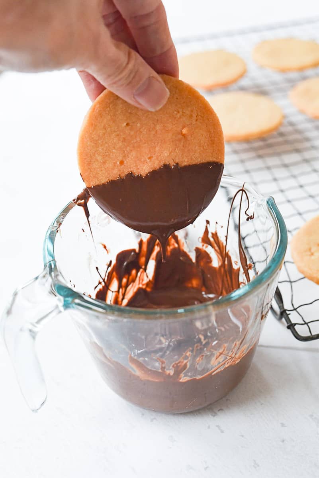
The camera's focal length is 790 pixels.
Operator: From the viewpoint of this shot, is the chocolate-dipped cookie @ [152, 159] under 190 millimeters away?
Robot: no
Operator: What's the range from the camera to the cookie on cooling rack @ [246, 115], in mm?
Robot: About 623 millimeters from the camera.
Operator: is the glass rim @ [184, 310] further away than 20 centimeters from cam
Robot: yes
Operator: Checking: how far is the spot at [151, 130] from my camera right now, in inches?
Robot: It's 16 inches away.
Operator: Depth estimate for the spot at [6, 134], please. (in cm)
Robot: Depth: 66 centimeters.
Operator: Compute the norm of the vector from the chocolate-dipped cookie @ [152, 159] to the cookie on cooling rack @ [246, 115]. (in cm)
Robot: About 24 centimeters.
